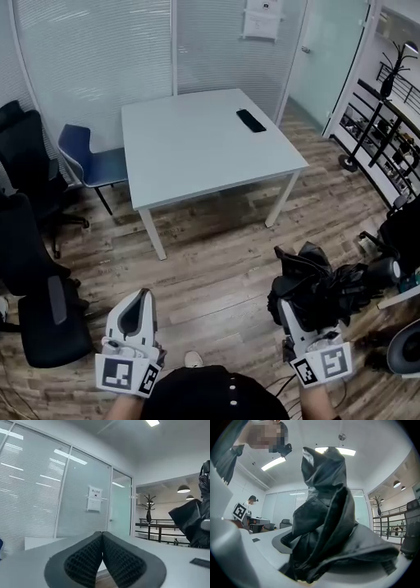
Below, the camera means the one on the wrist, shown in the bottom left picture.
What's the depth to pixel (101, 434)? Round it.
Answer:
200 cm
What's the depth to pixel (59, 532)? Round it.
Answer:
150 cm
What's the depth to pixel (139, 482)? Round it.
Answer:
277 cm
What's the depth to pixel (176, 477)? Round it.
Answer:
204 cm
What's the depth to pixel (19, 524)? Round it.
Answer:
111 cm
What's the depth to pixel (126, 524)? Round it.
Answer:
264 cm
